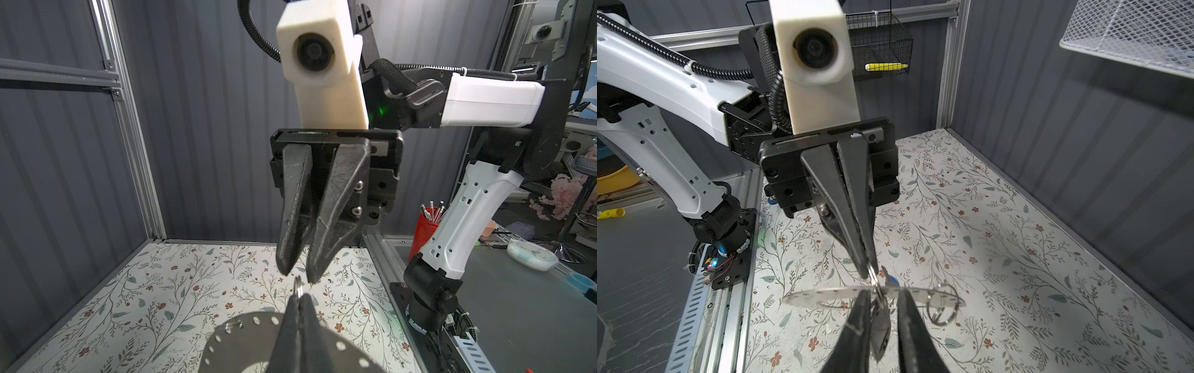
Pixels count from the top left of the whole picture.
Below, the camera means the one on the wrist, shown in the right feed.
depth of the spot at (1013, 253)
I need it in millimeters. Answer in a sentence.
The range from the camera to the spot at (1013, 253) is 467 millimeters.
How much distance separates the camera from the spot at (662, 250), in millimeters? Answer in a sentence.
The estimated depth of the spot at (662, 250) from the camera is 527 millimeters.
What distance separates the spot at (892, 105) from the camera, in millimeters? Answer in a sentence.
Along the camera's viewing axis, the spot at (892, 105) is 785 millimeters out.
Determine the distance from the spot at (662, 250) to the spot at (892, 105). I need it in millimeters. Answer in a sentence.
The direct distance between the spot at (662, 250) and the spot at (892, 105) works out to 775 millimeters.
Let me know the depth of the spot at (709, 106). I need it in millimeters. Answer in a sentence.
In camera coordinates, the spot at (709, 106) has a depth of 228 millimeters.
For my depth test, please say which of the spot at (717, 242) and the spot at (698, 121) is the farther object. Answer in a sentence.
When the spot at (717, 242) and the spot at (698, 121) are compared by camera distance, the farther is the spot at (717, 242).
Distance between the spot at (698, 121) and the spot at (717, 242) please
I need it in millimeters. Answer in a sentence.
The vector from the spot at (698, 121) to the spot at (717, 242) has a length of 329 millimeters.
